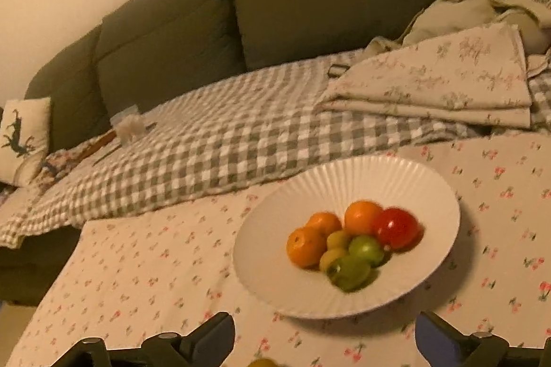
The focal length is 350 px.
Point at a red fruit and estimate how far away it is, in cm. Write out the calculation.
Position in the image: (394, 228)
Endpoints: (380, 213), (411, 243)
Apparent span = sqrt((411 - 380)^2 + (243 - 213)^2) = 43 px
Real span: about 3.7 cm
Depth = focal length * real span / apparent span = 350 * 3.7 / 43 = 30.1 cm
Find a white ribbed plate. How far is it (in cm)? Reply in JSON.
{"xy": [392, 181], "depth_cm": 36.5}
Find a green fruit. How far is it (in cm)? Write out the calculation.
Position in the image: (365, 247)
Endpoints: (351, 240), (384, 257)
Apparent span = sqrt((384 - 351)^2 + (257 - 240)^2) = 37 px
Real span: about 3.3 cm
Depth = focal length * real span / apparent span = 350 * 3.3 / 37 = 31.2 cm
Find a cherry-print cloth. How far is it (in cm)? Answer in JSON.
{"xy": [542, 260], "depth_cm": 25.7}
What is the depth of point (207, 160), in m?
0.517
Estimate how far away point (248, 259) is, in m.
0.330
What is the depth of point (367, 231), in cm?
31.6
